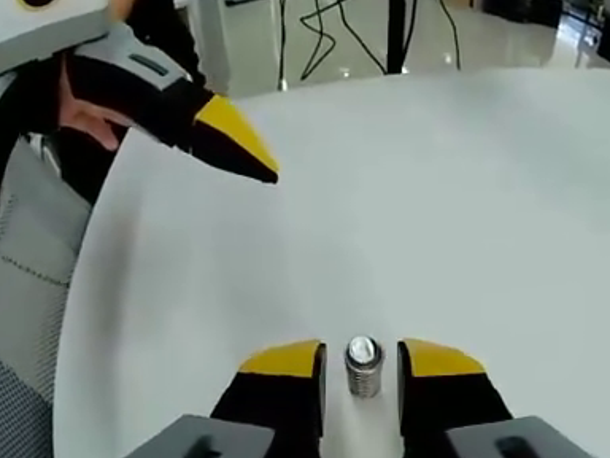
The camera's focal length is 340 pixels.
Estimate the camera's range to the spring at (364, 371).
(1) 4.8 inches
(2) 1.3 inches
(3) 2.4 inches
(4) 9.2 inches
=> 1
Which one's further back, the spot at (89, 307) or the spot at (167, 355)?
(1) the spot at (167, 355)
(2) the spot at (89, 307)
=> 2
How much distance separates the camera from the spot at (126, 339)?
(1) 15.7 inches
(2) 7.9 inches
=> 2
